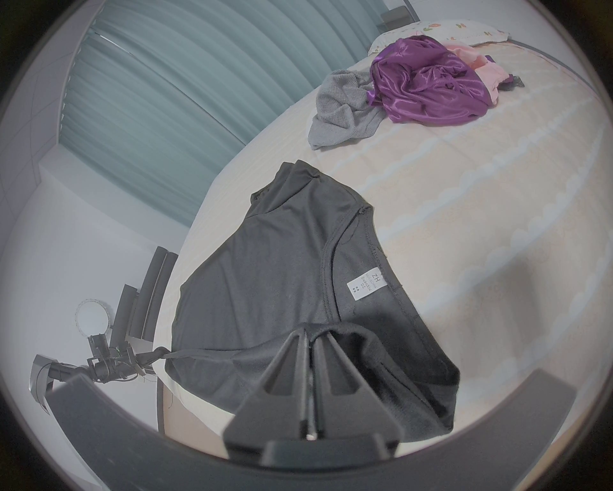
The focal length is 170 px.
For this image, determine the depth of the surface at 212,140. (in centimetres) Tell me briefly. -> About 128 centimeters.
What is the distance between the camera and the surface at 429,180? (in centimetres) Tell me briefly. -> About 15 centimeters from the camera.
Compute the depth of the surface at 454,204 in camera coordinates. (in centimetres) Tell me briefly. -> Close to 12 centimeters.
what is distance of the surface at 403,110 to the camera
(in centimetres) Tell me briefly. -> About 18 centimeters.
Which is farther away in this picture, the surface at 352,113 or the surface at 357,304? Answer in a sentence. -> The surface at 352,113 is the more distant one.
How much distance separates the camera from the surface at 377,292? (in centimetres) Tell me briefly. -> Close to 13 centimeters.
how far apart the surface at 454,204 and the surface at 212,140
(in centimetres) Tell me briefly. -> roughly 182 centimeters
